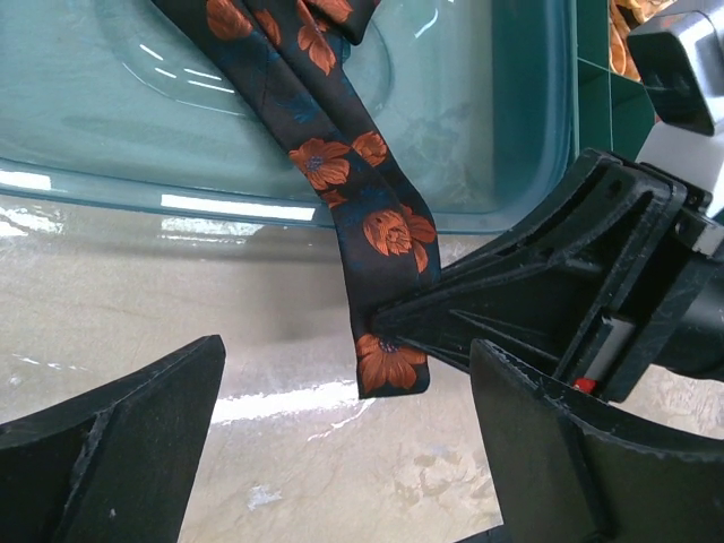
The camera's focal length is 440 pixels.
TCP approach distance the translucent teal container located at column 119, row 118:
139 mm
the translucent teal container located at column 119, row 118 offset from gripper (L/R):
left: 125 mm
